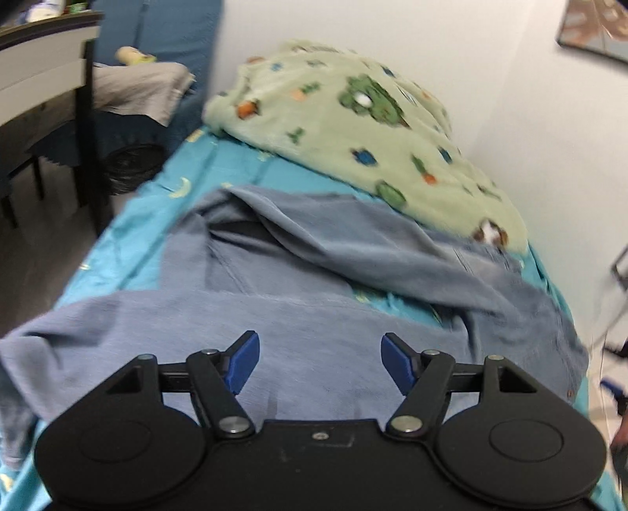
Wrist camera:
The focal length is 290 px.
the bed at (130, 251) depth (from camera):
32.1 cm
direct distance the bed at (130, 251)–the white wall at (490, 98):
143.5 cm
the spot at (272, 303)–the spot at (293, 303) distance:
2.1 cm
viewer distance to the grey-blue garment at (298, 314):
29.9 cm
